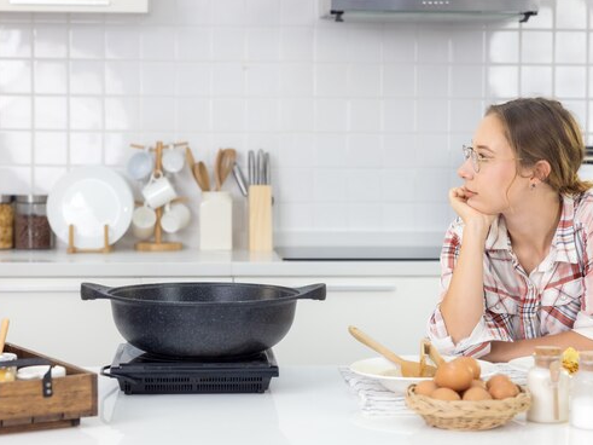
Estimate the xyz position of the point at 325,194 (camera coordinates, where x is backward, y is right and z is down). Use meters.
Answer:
(-4.19, 0.11, -0.11)

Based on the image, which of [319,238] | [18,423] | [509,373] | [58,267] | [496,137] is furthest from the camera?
[319,238]

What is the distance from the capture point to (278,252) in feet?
13.0

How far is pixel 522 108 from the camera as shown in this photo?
7.69ft

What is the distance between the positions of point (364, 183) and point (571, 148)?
6.09ft

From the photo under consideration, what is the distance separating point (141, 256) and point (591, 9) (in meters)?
1.99

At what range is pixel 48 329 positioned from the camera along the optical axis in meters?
3.50

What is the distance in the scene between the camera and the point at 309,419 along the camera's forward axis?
1.74 m

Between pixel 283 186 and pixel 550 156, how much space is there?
6.31 feet

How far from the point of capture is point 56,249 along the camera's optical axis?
13.2ft

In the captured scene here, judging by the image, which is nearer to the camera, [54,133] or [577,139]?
[577,139]

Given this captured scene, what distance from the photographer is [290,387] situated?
199 centimetres

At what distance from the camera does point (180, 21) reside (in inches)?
162

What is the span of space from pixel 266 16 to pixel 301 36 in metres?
0.15

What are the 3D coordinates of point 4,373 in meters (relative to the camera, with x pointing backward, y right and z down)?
(-1.65, -0.44, 0.23)

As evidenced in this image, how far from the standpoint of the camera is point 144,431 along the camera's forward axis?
1.65 meters

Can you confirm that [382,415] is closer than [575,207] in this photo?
Yes

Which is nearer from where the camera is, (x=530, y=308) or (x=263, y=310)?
(x=263, y=310)

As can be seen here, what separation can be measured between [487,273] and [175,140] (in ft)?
6.46

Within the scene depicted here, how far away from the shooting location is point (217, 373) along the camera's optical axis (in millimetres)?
1898

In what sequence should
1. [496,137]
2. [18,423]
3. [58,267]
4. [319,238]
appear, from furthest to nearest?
[319,238], [58,267], [496,137], [18,423]

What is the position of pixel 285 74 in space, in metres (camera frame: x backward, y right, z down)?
(-4.15, -0.04, -0.57)

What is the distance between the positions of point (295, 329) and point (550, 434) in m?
1.93
